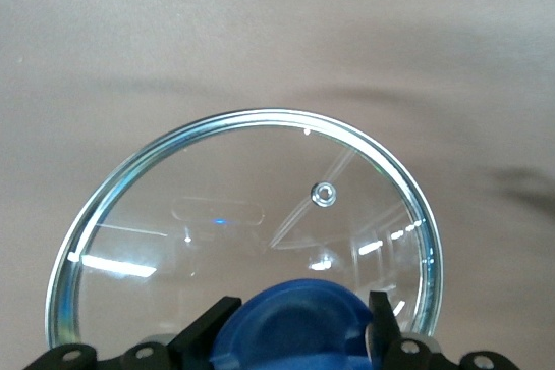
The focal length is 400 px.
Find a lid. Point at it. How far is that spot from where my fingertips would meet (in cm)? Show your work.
Where the fingertips would meet: at (302, 326), depth ~ 16.4 cm
Lid: at (240, 203), depth ~ 33.4 cm
Ahead = object depth - fingertip depth = 33.4 - 16.4 = 17.0 cm
Right of the fingertips ~ -6.2 cm
Down from the fingertips ~ -4.0 cm
Total distance = sqrt(ahead**2 + right**2 + down**2) = sqrt(17.0**2 + (-6.2)**2 + (-4.0)**2) = 18.5 cm
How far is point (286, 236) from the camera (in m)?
0.347
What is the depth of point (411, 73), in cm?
30.4
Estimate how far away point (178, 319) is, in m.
0.337
